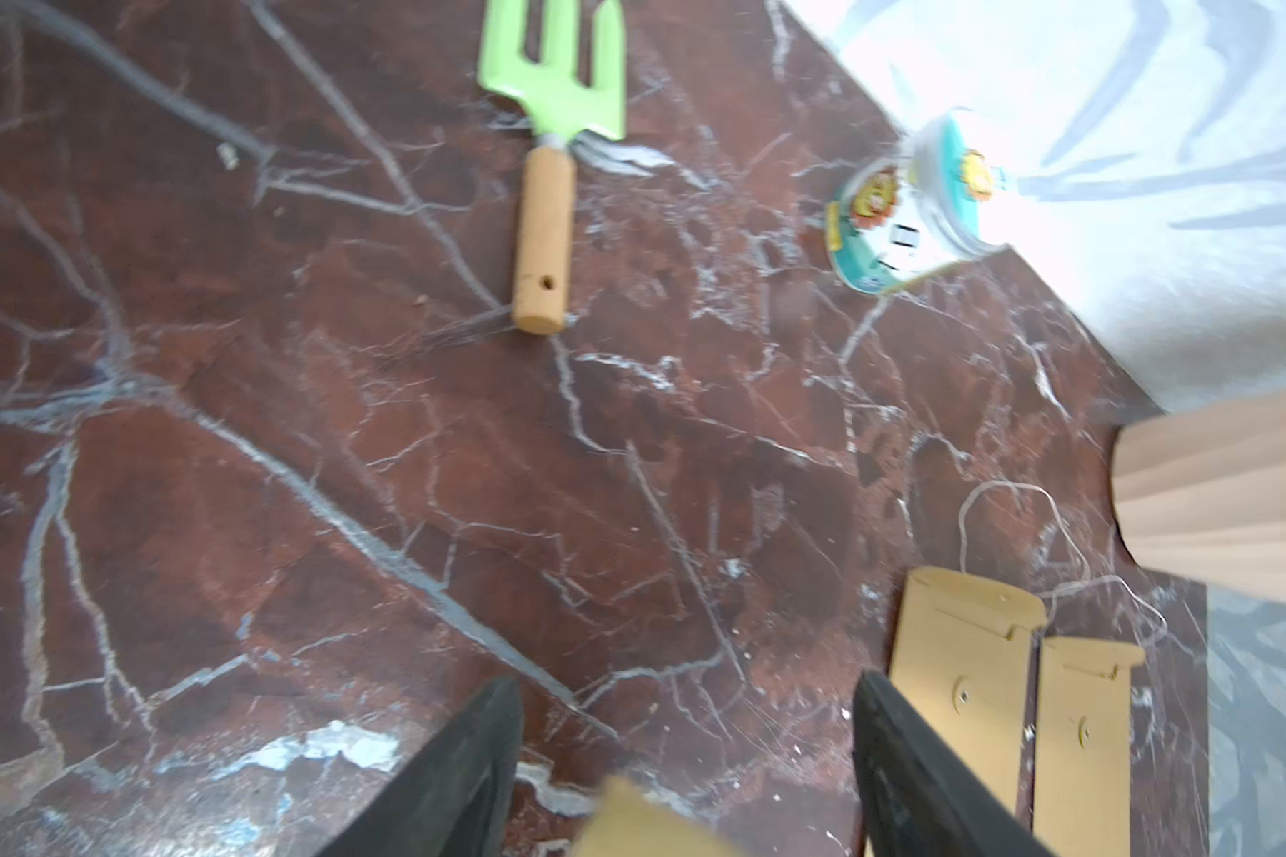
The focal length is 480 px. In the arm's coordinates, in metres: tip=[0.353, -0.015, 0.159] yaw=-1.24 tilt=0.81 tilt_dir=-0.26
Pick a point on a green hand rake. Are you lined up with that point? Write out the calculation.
Green hand rake: at (564, 108)
Where the gripper would land if lowered vertically: (524, 597)
Error right in the picture ≈ 0.004 m
Error up in the picture ≈ 0.222 m
Picture right, in the arm's axes = (cos(yaw), sin(yaw)) = (cos(-1.24), sin(-1.24)) = (0.325, -0.946)
Picture up, in the arm's axes = (-sin(yaw), cos(yaw)) = (0.946, 0.325)
Move = error right × picture right + error up × picture up = 0.004 × (0.325, -0.946) + 0.222 × (0.946, 0.325) = (0.211, 0.068) m
Goal = tip + move = (0.353, -0.015) + (0.211, 0.068) = (0.564, 0.053) m
Length of the move = √(0.211² + 0.068²) = 0.222 m
Lined up (within 0.02 m)? 0.222 ≥ 0.02, so no
